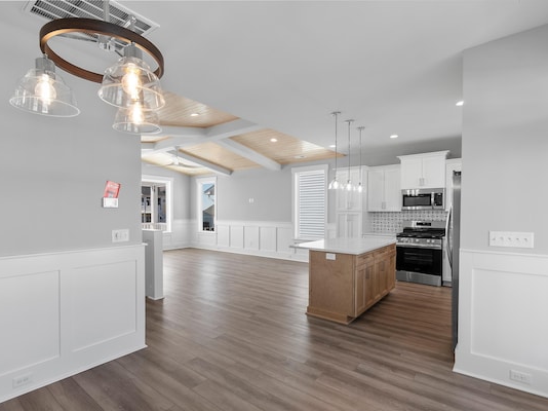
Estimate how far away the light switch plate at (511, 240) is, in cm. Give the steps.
Edges: (488, 239), (534, 240)
Real size: about 35.3 cm
Apparent size = sqrt((534 - 488)^2 + (240 - 239)^2) = 46 px
Focal length: about 300 px
Distance = focal length * real size / apparent size = 300 * 35.3 / 46 = 230.2 cm
